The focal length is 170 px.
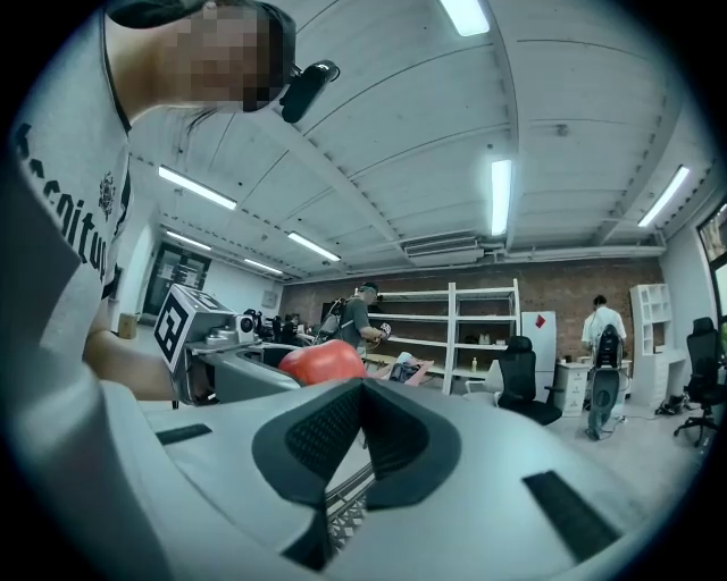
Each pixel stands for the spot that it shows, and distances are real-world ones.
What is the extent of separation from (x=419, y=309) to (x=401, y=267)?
94.2 centimetres

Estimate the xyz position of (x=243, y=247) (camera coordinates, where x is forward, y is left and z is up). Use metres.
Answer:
(3.704, 2.989, 1.078)

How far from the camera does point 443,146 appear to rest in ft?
3.766

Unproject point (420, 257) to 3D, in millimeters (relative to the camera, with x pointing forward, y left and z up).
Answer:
(2750, -956, 569)

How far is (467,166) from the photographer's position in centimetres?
127.3

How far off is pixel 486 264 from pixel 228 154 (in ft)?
12.800

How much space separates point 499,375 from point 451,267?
6.261ft

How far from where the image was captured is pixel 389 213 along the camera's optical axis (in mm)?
2201

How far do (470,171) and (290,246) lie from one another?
345.7cm

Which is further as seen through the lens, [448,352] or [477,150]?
[448,352]

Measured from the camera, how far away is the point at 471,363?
2.298 m

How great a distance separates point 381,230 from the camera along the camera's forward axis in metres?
2.346

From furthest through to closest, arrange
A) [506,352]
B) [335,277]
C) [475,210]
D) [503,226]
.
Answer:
[335,277], [475,210], [503,226], [506,352]

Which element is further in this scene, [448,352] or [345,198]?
[448,352]

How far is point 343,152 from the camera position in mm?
1353

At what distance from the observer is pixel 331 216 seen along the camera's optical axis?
7.836 ft

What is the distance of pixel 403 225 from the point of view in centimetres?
241.0
